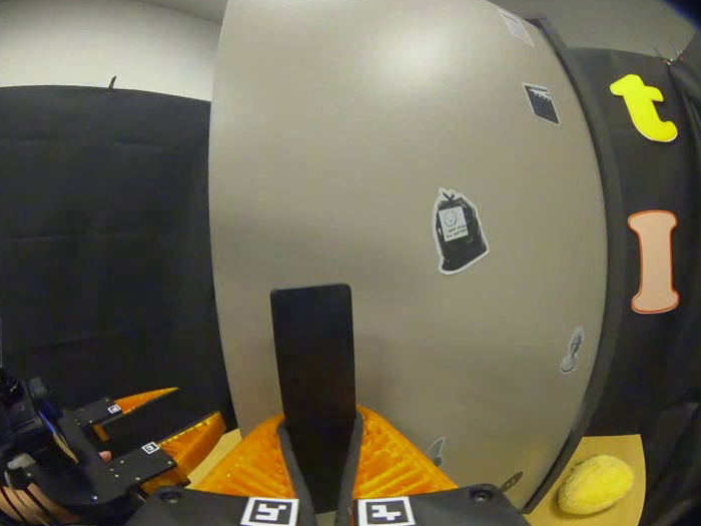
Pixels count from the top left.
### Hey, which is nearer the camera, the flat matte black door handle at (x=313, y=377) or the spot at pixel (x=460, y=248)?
the flat matte black door handle at (x=313, y=377)

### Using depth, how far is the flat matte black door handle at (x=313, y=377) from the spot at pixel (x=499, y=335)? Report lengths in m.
0.109 m

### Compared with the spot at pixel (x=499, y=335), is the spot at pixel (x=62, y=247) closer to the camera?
no

